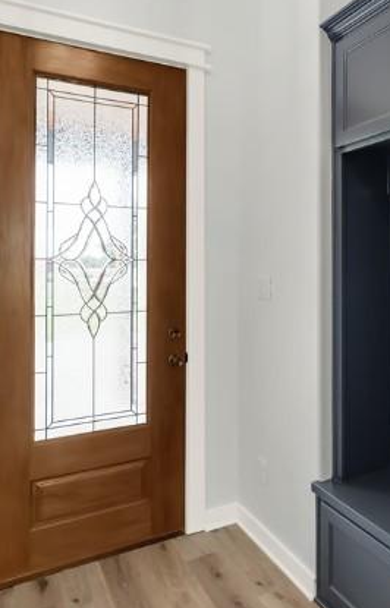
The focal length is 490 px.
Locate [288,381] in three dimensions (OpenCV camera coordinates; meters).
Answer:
(0.43, 0.34, 2.24)

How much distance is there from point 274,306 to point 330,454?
68 cm

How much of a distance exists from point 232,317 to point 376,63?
4.66 ft

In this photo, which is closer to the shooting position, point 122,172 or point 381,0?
point 381,0

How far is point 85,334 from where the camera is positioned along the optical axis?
7.60 ft

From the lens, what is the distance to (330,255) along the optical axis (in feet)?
6.54

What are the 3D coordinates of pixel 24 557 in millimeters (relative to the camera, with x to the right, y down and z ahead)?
(-721, 1069, 2303)

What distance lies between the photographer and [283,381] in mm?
2271

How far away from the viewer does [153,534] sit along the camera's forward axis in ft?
8.39

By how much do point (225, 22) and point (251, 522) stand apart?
2598 mm

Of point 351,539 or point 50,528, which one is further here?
point 50,528

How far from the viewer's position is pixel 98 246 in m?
2.29

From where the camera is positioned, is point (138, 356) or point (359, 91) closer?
point (359, 91)

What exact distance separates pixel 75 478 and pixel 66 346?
60 cm

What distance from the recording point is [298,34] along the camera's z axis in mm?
2037

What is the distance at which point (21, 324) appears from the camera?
2183 millimetres

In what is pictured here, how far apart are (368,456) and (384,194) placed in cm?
111

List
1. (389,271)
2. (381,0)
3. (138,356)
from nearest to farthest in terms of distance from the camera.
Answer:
(381,0), (389,271), (138,356)

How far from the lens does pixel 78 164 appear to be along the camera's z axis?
221 cm

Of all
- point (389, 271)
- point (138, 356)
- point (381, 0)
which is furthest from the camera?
point (138, 356)

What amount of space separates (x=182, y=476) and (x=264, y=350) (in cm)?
77

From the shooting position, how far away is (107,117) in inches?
88.6

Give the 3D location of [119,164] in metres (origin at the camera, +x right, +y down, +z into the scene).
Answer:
(-0.35, -0.67, 2.29)
